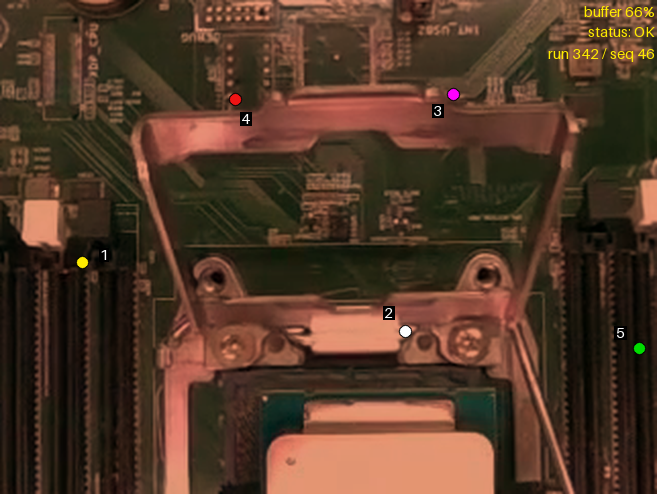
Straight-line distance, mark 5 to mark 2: 48 mm.
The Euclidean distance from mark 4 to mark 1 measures 45 mm.
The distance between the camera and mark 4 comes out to 167 mm.
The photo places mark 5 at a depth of 166 mm.
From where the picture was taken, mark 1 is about 164 mm away.
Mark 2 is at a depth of 163 mm.
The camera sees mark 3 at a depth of 169 mm.
